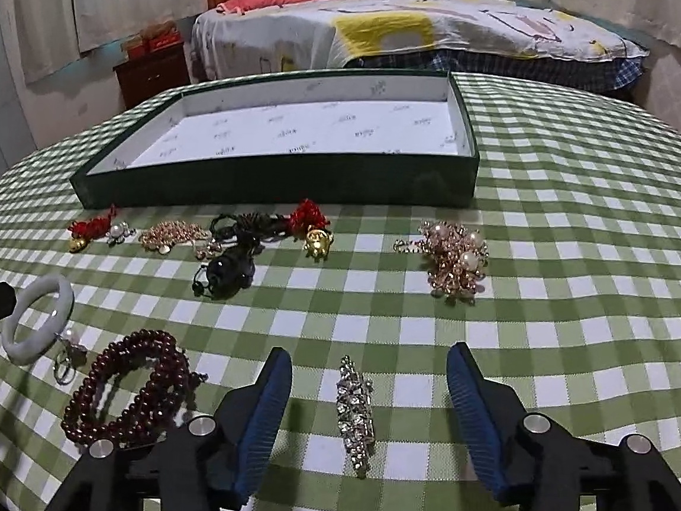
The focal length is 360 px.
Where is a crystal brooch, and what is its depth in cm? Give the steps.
Location: (355, 410)
Opposite edges: (336, 417), (372, 415)
Size in the image = sqrt((372 - 336)^2 + (417 - 415)^2) = 36 px
Real size ≈ 1.3 cm
Distance = focal length * real size / size in the image = 360 * 1.3 / 36 = 13.0 cm
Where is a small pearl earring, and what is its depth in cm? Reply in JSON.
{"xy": [70, 348], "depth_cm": 13.8}
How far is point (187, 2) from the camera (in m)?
1.685
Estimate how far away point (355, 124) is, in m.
0.320
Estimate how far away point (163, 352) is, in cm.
13.5
